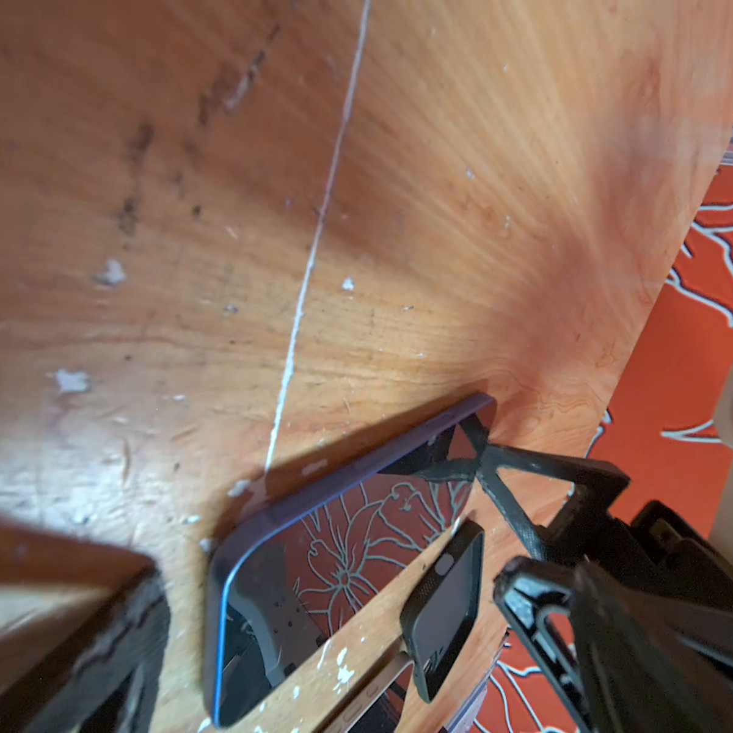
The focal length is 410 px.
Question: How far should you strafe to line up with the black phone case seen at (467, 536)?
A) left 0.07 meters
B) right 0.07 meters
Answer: B

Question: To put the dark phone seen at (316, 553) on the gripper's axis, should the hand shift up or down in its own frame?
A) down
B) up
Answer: A

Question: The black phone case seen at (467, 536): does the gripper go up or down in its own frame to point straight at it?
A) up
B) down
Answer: B

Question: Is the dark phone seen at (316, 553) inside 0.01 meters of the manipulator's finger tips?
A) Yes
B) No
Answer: B

